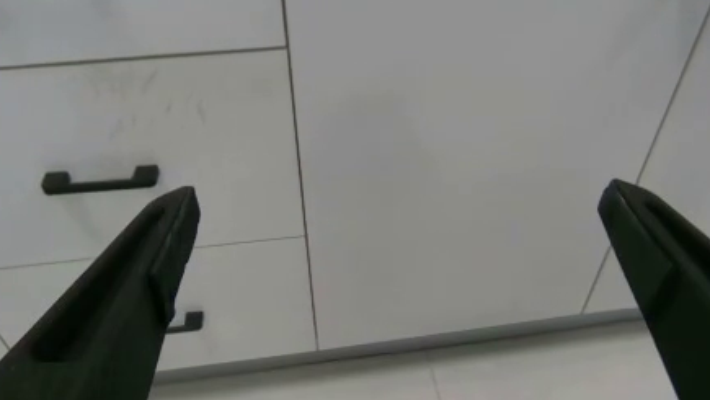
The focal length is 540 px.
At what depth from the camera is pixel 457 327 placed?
0.727 meters

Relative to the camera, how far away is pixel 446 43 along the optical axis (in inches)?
19.05

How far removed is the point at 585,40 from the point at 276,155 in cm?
30.9

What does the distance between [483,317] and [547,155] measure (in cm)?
25.8

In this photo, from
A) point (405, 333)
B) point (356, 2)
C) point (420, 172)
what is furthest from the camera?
point (405, 333)

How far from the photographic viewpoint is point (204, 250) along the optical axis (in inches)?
23.23

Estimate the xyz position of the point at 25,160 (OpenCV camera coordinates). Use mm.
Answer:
(-307, -36, 508)

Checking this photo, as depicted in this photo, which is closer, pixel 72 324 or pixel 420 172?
pixel 72 324

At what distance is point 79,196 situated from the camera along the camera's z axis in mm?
537

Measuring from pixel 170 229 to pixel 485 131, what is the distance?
469 mm

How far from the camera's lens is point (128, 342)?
0.293 feet

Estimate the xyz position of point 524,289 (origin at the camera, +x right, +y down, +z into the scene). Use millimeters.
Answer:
(225, 120, 703)

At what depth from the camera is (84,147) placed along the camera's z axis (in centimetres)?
50.5

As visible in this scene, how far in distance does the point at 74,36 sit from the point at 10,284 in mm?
312

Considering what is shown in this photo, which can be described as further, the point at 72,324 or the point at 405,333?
the point at 405,333

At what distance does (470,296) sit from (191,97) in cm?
42.2

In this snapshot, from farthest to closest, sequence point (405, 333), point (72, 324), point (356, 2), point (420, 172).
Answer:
point (405, 333) > point (420, 172) > point (356, 2) > point (72, 324)

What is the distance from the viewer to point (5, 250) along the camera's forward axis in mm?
567

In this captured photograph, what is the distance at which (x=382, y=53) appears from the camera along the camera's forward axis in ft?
1.578

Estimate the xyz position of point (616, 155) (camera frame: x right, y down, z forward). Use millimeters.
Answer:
(288, -48, 589)

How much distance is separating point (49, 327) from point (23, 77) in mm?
458

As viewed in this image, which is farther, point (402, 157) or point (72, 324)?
point (402, 157)

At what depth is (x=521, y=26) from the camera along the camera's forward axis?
48.5cm
